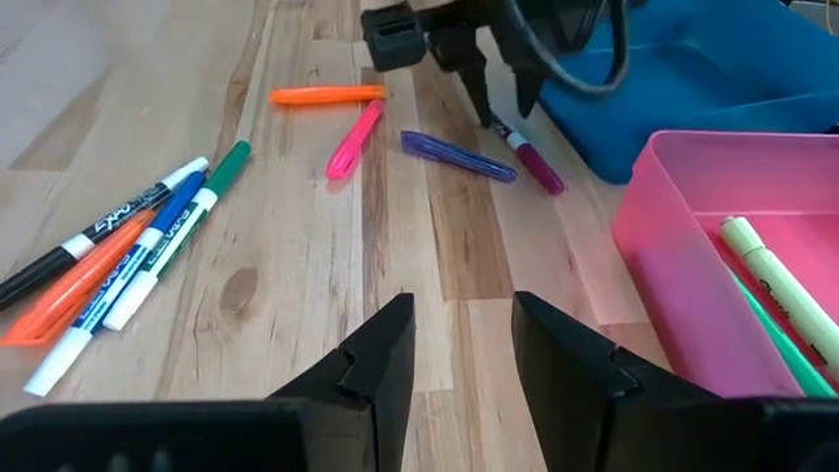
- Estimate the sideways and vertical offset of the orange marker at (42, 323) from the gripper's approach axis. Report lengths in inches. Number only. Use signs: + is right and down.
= [-7.5, 2.0]
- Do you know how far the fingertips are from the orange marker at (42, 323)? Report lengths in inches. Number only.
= 8.3
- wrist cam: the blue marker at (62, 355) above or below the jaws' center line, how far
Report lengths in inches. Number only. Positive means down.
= 2.4
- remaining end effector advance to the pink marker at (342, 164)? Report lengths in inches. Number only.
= 7.3
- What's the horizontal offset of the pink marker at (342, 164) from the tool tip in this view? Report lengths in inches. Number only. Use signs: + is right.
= -2.7
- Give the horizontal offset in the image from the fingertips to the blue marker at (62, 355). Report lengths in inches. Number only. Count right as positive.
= -6.9
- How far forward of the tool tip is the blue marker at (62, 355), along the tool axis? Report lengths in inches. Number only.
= 2.4
